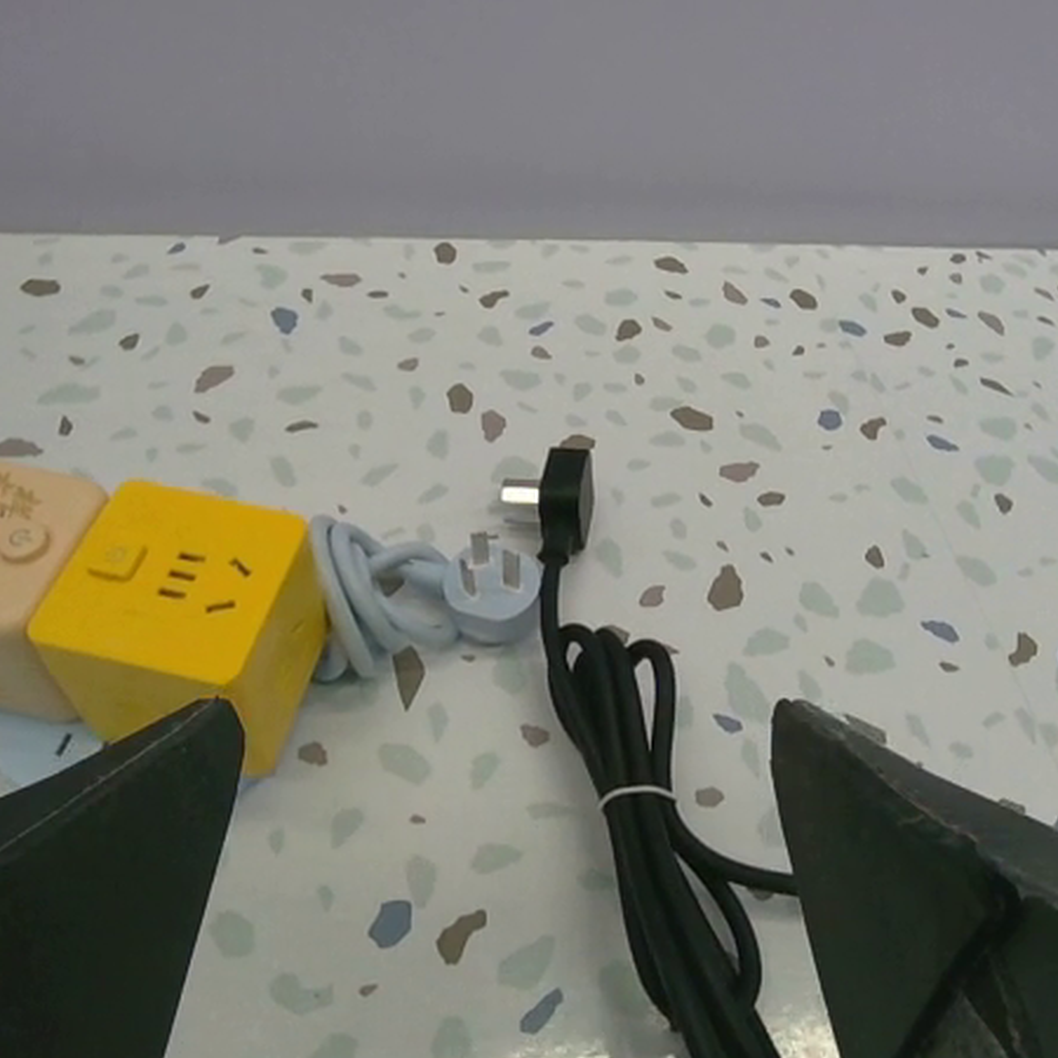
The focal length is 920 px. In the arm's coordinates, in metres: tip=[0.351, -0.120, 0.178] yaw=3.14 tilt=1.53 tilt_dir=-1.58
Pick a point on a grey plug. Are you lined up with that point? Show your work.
Grey plug: pixel (485, 588)
Where the gripper would land if it went straight down: (474, 998)
Error right in the picture ≈ -0.003 m
Error up in the picture ≈ 0.135 m
Picture right, in the arm's axes = (cos(yaw), sin(yaw)) = (cos(3.14), sin(3.14)) = (-1.000, 0.002)
Picture up, in the arm's axes = (-sin(yaw), cos(yaw)) = (-0.002, -1.000)
Move = error right × picture right + error up × picture up = -0.003 × (-1.000, 0.002) + 0.135 × (-0.002, -1.000) = (0.003, -0.135) m
Target = tip + move = (0.351, -0.120) + (0.003, -0.135) = (0.354, -0.255) m
Length of the move = √(0.003² + (-0.135)²) = 0.135 m
Lined up (within 0.02 m)? 0.135 ≥ 0.02, so no
